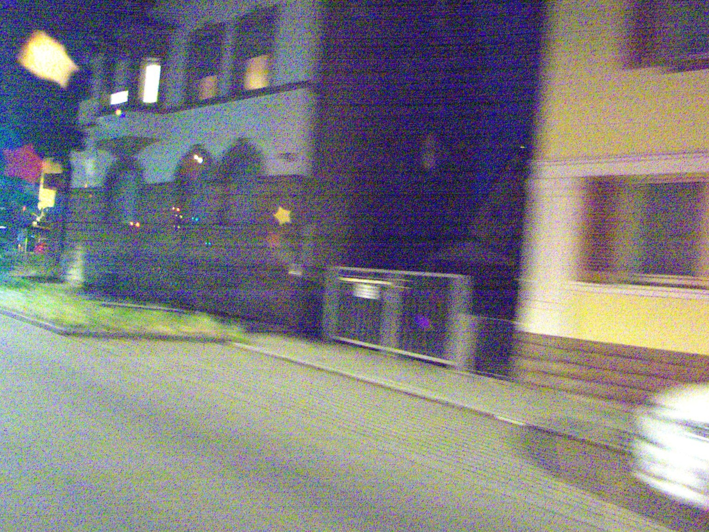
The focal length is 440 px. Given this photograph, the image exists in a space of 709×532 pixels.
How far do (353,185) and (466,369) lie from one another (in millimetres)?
5944

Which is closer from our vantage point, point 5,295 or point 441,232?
point 5,295

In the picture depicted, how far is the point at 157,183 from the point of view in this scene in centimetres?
1189

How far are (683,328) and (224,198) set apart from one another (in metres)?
9.30

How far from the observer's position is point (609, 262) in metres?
6.65

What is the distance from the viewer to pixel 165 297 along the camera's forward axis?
11.3 meters

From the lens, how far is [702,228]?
21.6 feet

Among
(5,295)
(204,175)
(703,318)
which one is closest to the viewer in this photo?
(703,318)

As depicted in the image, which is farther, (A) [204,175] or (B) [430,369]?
(A) [204,175]

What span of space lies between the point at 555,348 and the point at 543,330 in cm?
31

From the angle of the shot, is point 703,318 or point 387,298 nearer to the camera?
point 703,318

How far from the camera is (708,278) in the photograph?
6.29m

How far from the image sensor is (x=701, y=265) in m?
6.54

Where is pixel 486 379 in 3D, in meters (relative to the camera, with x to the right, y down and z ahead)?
(2.16, 1.80, 7.28)

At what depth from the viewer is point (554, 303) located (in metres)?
6.99

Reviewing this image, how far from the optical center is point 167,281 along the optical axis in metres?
11.3

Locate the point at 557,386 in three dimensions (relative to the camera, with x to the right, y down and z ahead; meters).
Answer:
(3.12, 1.80, 6.86)

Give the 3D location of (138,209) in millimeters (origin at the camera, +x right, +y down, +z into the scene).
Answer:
(-6139, -1544, 12153)

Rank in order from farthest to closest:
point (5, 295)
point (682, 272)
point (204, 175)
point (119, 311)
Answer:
point (204, 175) > point (5, 295) > point (119, 311) > point (682, 272)

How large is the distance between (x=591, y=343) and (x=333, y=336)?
454 centimetres

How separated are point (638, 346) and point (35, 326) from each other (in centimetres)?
961

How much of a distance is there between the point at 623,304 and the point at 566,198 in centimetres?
175

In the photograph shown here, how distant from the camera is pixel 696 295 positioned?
6.20 metres
